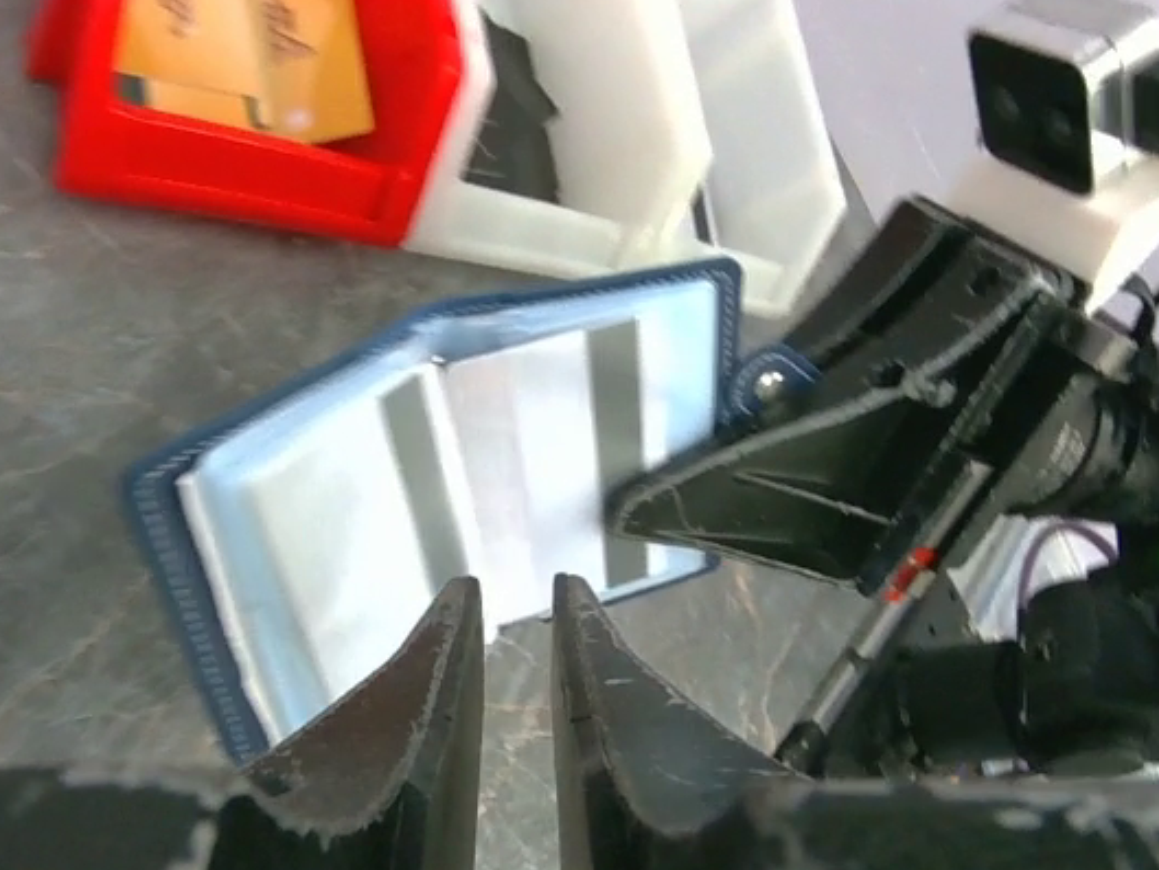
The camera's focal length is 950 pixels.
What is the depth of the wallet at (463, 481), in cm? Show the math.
Real size ~ 14.4 cm
Endpoints: (168, 604), (731, 371)
Size in the image = sqrt((731 - 168)**2 + (604 - 371)**2) = 609 px
Depth = focal length * real size / size in the image = 950 * 14.4 / 609 = 22.5 cm
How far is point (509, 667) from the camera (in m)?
0.364
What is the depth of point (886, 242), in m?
0.265
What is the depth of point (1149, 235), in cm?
23.6
